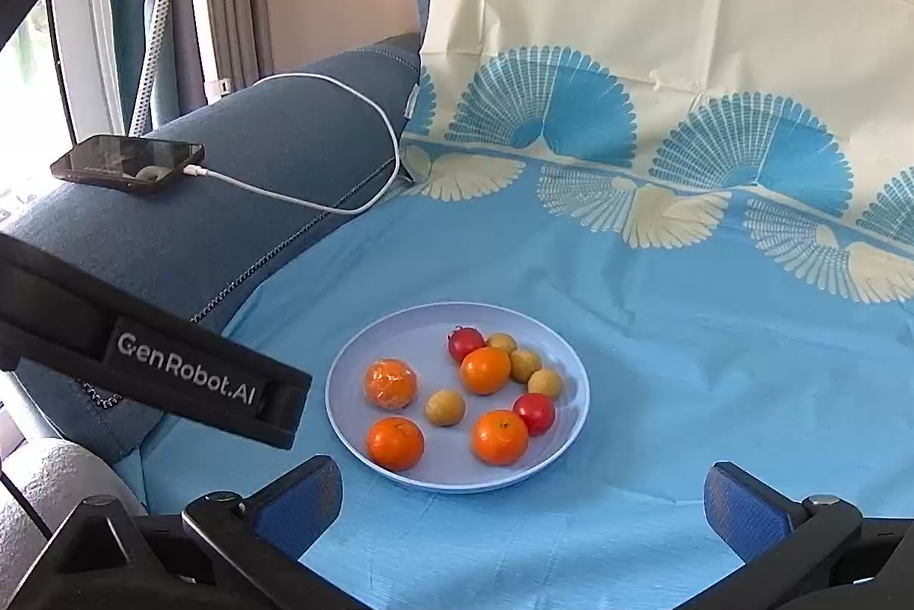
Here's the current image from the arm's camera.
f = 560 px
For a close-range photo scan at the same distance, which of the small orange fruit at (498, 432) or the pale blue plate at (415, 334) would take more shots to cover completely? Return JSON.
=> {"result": "the pale blue plate"}
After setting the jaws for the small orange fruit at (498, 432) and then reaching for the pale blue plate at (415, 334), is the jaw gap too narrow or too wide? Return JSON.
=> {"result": "too narrow"}
